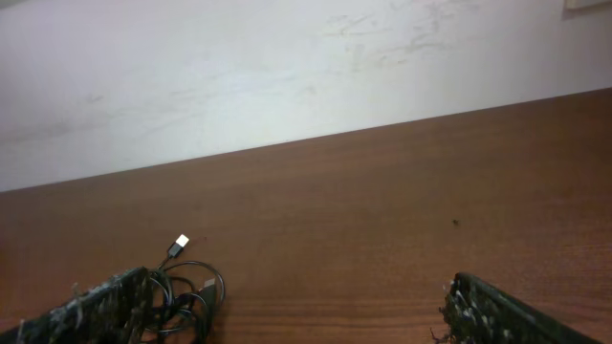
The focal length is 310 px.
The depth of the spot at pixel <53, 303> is 381 mm.
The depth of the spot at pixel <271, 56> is 569 mm.
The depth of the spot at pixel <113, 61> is 609 mm.
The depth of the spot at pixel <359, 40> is 537 mm.
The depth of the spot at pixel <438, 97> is 571 mm.
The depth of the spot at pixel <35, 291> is 410 mm.
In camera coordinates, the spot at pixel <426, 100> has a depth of 577 mm.
